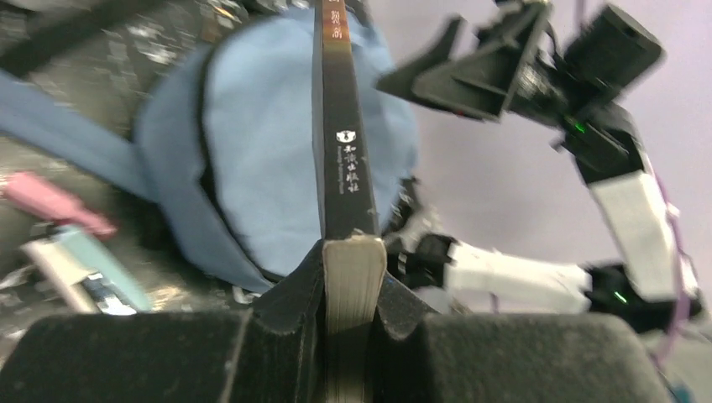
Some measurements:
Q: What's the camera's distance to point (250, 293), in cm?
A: 45.8 cm from the camera.
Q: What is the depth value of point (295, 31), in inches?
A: Somewhere near 15.3 in.
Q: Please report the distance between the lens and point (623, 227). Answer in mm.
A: Depth: 412 mm.
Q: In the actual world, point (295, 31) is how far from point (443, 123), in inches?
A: Straight line: 20.4 in.
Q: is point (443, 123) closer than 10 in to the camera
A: No
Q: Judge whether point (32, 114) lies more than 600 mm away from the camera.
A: No
